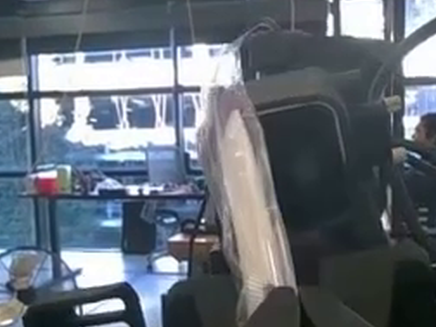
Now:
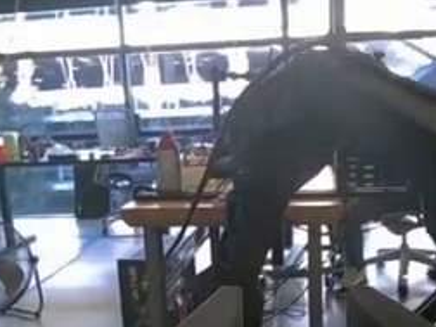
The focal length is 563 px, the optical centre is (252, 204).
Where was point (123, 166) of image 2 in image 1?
[171, 203]
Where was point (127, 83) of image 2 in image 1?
[178, 123]
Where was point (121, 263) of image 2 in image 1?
[165, 299]
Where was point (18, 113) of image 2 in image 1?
[72, 150]
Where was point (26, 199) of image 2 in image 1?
[75, 233]
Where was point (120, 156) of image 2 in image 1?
[168, 192]
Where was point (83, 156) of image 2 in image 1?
[133, 191]
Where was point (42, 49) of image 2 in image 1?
[98, 87]
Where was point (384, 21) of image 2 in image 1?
out of view
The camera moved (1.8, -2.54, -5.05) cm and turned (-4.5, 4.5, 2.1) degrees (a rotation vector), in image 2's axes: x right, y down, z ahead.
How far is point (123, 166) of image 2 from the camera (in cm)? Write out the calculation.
Same point in image 1: (171, 203)
Lens distortion: small
With the camera's turn undone = (171, 203) rotated by (4.5, -4.5, -2.1) degrees = (124, 162)
Disparity in y = 162 - 166 = -4 px, too small to triangulate
Depth by eye: about 456.5 cm
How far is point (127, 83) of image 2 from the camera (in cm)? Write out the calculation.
Same point in image 1: (178, 123)
Lens distortion: small
With the camera's turn undone = (178, 123) rotated by (4.5, -4.5, -2.1) degrees = (127, 79)
Disparity in y = 79 - 83 = -4 px, too small to triangulate
Depth by eye: about 455.5 cm
